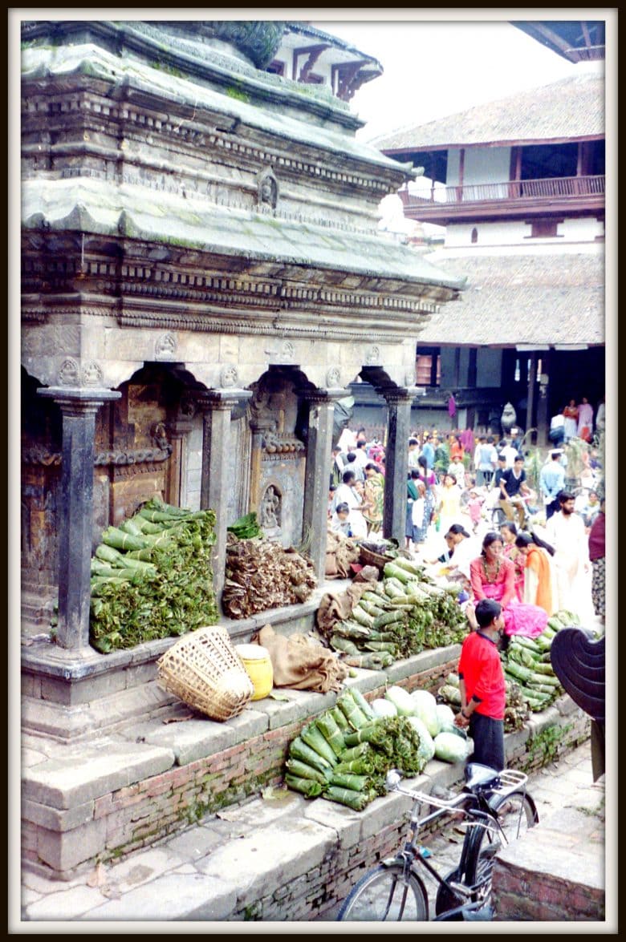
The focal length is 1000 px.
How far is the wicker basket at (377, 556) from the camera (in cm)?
1081.2
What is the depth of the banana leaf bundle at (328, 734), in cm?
803.1
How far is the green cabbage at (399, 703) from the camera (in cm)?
891.4
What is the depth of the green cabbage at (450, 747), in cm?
872.7
